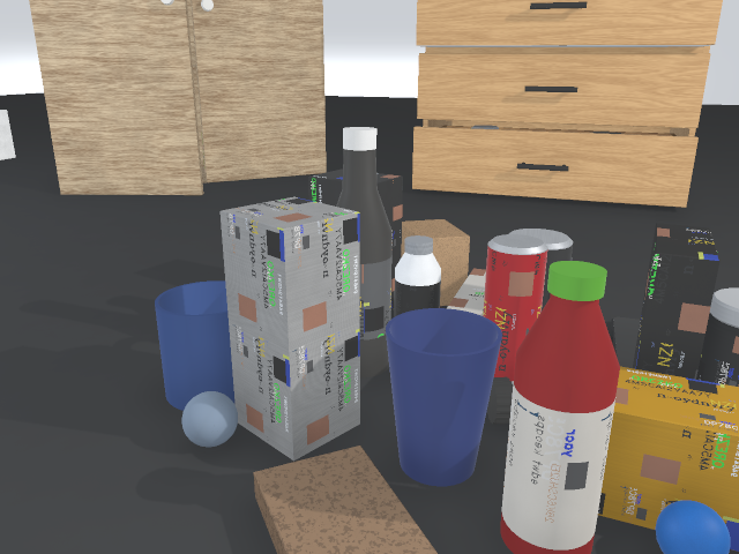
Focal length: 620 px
Which lies at a shorter distance from the camera: point (x=237, y=176) or point (x=239, y=503)?
Options: point (x=239, y=503) | point (x=237, y=176)
Answer:
point (x=239, y=503)
What's the distance to the ball at (x=209, y=419) from the camera position?
Options: 708 mm | 201 mm | 465 mm | 306 mm
Answer:
465 mm
Compute the depth of point (x=566, y=402) in camera coordinates.
Options: 334 mm | 35 mm | 157 mm | 74 mm
Answer:
334 mm
